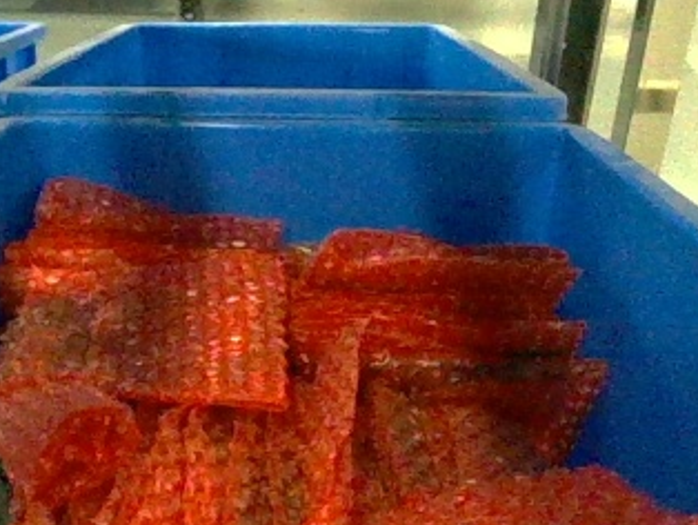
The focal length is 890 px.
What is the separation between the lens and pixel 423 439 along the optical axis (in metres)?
0.395

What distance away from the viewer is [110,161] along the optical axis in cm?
52.1

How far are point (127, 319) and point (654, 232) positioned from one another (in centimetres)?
24.1

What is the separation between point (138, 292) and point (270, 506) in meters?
0.159

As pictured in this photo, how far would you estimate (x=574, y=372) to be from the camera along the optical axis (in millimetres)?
438

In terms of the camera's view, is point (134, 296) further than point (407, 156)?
No

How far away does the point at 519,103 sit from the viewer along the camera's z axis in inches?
21.83

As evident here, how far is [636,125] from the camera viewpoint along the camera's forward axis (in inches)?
31.41

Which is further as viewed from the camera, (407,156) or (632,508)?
(407,156)

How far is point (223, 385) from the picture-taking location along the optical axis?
0.372m

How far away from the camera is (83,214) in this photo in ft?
1.572

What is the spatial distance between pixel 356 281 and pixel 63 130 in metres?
0.202

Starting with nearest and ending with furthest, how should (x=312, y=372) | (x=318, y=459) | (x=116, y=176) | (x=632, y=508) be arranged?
1. (x=632, y=508)
2. (x=318, y=459)
3. (x=312, y=372)
4. (x=116, y=176)

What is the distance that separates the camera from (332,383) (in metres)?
0.383

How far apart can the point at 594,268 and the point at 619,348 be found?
55 mm

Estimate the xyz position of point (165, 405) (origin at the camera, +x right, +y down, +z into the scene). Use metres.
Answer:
(-0.076, 0.060, 0.365)

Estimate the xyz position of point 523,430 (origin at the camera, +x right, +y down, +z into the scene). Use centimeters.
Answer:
(8.1, 7.9, 42.5)

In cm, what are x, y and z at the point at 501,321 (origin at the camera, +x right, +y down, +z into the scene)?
(7.5, 3.0, 45.1)

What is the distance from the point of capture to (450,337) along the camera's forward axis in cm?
44.0

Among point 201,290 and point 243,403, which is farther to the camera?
point 201,290

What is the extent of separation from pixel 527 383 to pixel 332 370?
10.1 centimetres

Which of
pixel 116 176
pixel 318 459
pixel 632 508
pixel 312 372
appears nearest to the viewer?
pixel 632 508

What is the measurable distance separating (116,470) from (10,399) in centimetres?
7.6
